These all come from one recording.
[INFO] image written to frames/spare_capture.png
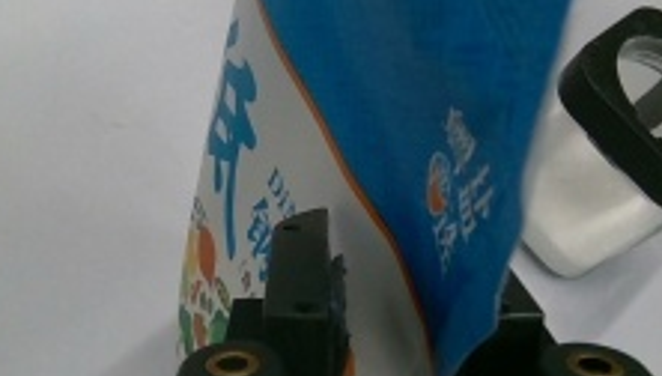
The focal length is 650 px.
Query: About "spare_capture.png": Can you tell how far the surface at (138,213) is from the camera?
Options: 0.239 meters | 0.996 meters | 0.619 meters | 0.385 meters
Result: 0.239 meters
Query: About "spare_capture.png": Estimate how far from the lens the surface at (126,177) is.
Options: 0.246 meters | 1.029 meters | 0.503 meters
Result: 0.246 meters
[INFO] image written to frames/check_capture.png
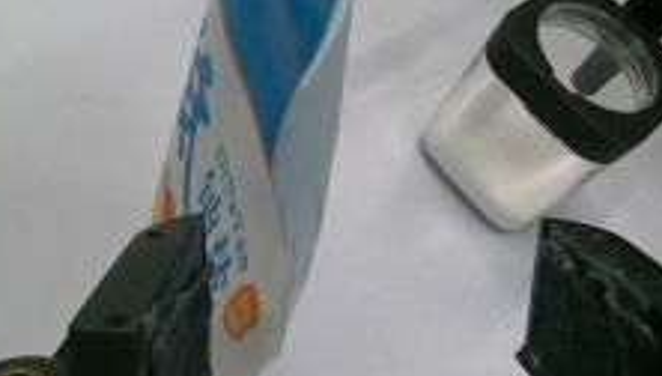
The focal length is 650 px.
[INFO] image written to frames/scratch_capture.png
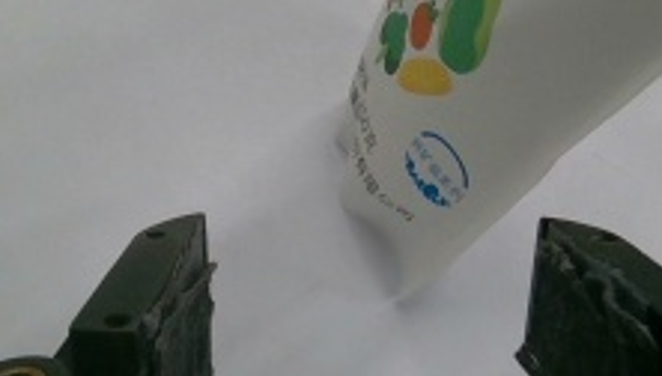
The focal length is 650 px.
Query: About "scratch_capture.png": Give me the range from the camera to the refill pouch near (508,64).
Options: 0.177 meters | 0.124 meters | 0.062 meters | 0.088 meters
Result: 0.124 meters
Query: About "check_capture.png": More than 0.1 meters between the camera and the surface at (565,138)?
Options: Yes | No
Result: Yes
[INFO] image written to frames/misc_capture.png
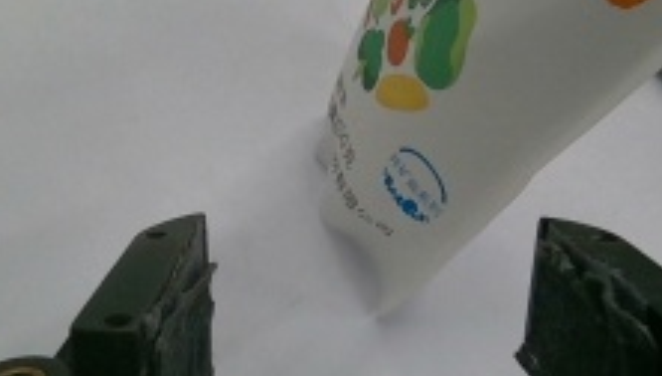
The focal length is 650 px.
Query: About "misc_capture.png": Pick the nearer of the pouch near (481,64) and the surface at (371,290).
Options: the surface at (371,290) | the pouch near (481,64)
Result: the pouch near (481,64)
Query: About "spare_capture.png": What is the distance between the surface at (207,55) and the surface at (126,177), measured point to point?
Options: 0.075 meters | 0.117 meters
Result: 0.075 meters
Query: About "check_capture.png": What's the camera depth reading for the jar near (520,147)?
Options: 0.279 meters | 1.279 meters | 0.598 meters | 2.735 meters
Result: 0.279 meters
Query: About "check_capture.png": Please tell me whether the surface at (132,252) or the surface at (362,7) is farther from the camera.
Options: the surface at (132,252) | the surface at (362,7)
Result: the surface at (362,7)
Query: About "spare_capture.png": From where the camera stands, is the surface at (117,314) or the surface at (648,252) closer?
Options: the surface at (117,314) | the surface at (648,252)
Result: the surface at (117,314)
